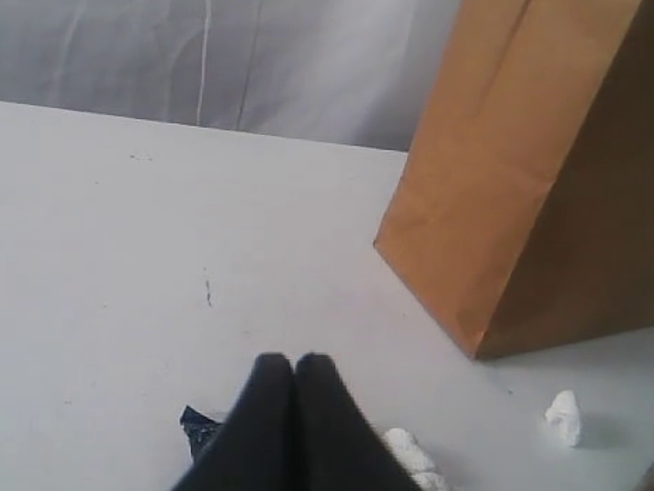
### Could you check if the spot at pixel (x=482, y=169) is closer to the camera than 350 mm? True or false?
false

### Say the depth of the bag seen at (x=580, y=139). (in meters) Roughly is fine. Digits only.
0.42

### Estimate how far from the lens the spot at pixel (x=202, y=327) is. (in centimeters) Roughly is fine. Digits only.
47

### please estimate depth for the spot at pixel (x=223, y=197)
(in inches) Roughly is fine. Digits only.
24

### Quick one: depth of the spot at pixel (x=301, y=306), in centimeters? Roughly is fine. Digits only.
51

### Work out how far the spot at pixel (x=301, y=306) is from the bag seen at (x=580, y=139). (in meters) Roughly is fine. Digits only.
0.22

